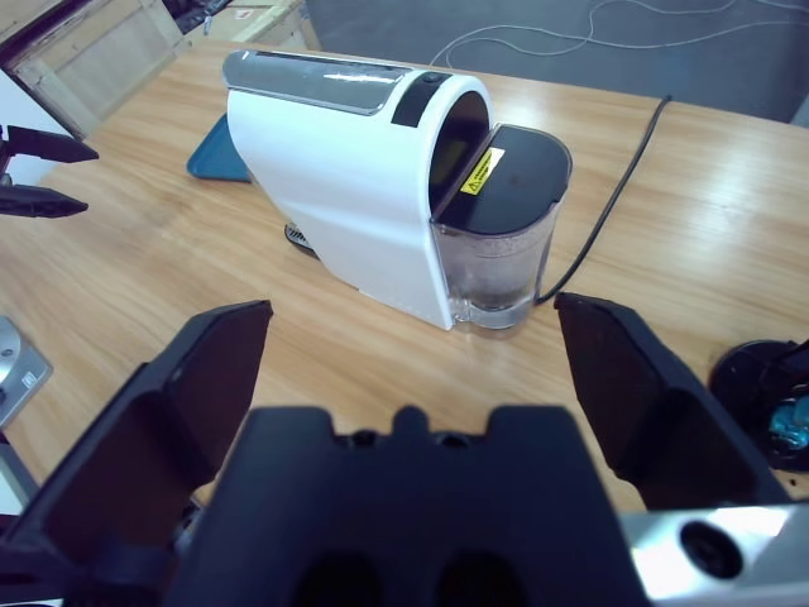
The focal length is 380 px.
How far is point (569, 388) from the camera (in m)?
0.346
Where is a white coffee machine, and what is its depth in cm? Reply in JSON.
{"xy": [425, 205], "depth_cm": 24.7}
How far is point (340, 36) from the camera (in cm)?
232.8
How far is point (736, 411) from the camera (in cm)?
30.1
